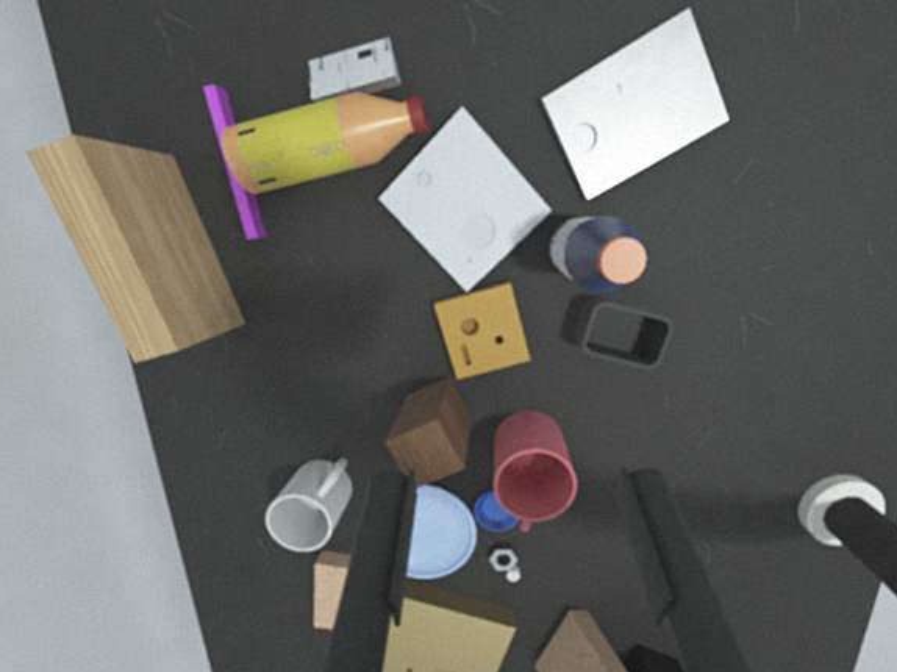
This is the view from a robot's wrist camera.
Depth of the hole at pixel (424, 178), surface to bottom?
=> About 0.6 centimetres.
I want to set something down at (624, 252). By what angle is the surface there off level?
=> About 0 degrees.
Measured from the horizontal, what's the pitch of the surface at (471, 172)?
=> About 0 degrees.
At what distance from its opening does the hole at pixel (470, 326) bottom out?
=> About 1.6 centimetres.
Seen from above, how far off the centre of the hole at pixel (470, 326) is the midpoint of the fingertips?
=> About 5.0 centimetres.
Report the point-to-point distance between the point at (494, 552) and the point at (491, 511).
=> About 5.4 centimetres.
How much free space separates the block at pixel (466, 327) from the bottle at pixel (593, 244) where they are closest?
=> About 5.0 centimetres.
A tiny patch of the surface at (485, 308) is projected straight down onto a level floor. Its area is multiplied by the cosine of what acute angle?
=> About 0 degrees.
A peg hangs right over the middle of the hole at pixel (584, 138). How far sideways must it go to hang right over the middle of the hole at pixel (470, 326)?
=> About 21.7 centimetres.
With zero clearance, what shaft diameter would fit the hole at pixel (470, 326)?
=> About 2.0 centimetres.
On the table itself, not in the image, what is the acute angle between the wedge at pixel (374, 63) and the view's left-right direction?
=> About 14 degrees.
